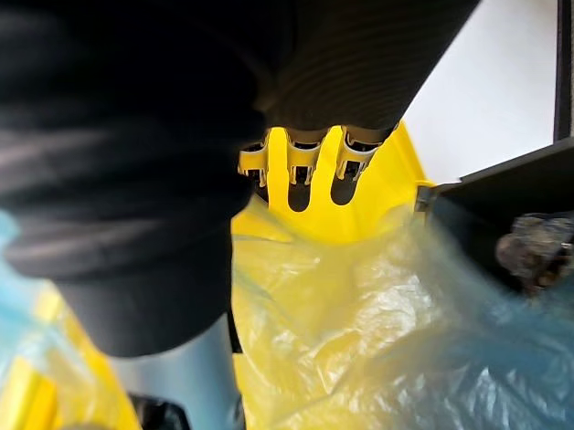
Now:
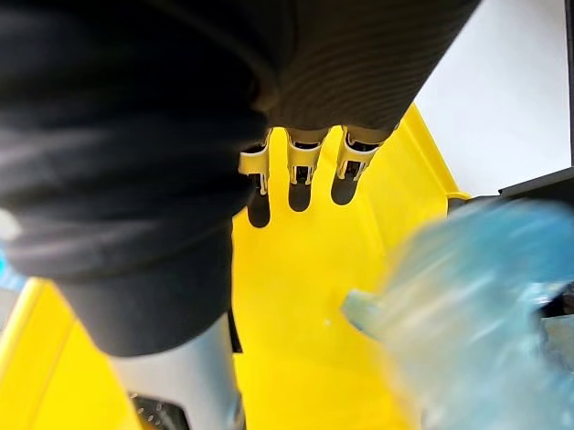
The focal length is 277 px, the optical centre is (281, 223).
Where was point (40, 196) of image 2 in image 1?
on the gripper
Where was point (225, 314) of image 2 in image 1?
on the gripper
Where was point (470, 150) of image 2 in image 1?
[447, 138]
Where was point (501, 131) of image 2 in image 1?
[479, 121]
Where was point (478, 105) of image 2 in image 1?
[458, 95]
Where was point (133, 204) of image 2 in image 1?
on the gripper
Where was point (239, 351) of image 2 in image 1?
on the gripper
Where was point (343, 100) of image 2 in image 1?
on the gripper
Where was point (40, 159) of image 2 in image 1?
on the gripper
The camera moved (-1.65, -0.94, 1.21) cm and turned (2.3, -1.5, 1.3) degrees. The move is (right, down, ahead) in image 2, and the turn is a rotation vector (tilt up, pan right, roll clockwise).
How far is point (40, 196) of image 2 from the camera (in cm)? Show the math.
In image 1: it moves with the camera, so can't triangulate
Estimated depth ≈ 4.3 cm
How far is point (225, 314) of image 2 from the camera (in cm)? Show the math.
In image 1: it moves with the camera, so can't triangulate
Estimated depth ≈ 6.9 cm
